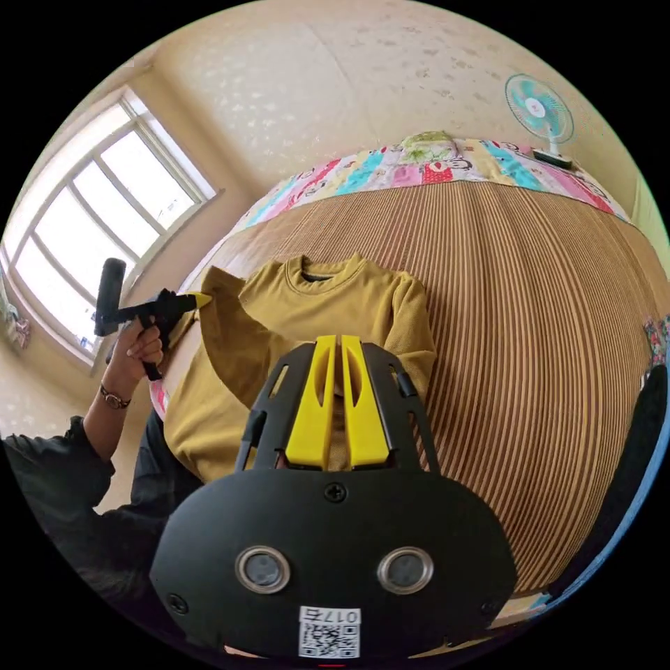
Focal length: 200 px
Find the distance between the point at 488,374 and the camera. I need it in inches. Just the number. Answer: 7.2
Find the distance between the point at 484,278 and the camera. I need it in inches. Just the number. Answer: 9.3
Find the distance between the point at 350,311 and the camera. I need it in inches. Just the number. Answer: 12.0
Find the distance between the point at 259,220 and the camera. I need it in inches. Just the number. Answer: 33.8
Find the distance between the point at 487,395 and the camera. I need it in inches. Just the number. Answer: 6.8
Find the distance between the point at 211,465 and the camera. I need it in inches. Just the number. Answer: 9.9
